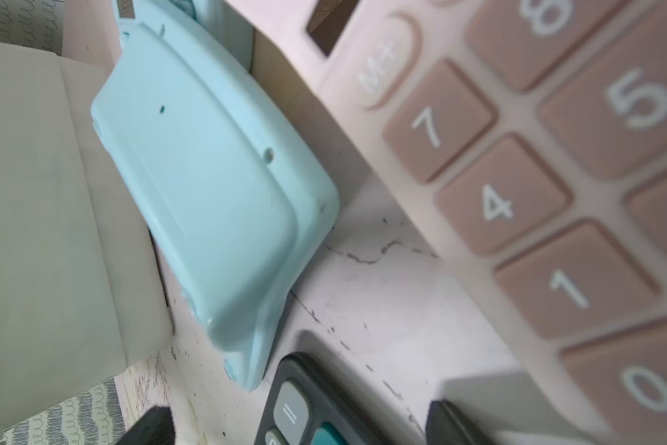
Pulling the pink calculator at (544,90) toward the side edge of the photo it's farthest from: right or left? left
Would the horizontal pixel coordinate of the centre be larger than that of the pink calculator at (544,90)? no
